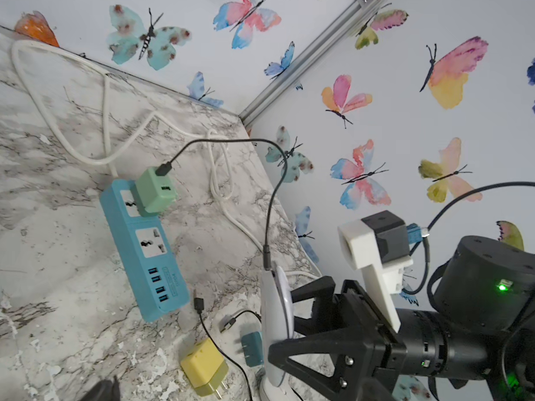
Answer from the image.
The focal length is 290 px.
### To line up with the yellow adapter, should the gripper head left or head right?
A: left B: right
A

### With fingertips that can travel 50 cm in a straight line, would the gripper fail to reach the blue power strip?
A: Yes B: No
B

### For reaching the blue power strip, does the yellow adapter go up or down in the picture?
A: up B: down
A

